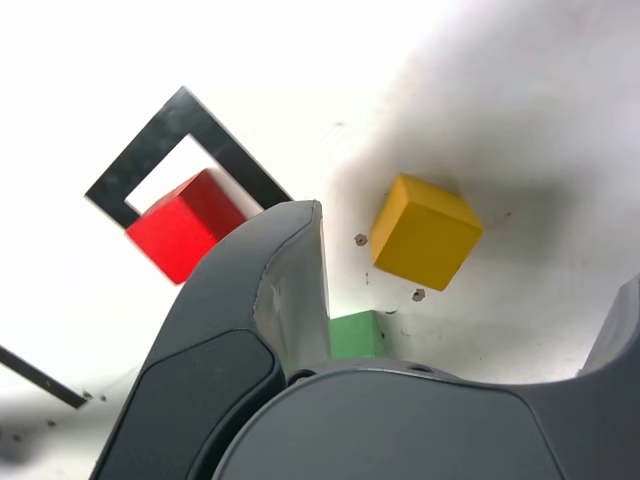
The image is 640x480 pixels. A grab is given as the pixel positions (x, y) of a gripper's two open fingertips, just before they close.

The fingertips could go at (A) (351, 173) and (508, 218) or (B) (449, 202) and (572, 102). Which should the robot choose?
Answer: A

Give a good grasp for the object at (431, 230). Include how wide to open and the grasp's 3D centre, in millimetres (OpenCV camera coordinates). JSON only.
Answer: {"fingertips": [[370, 259], [471, 177]], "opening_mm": 71, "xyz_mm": [56, -11, 215]}

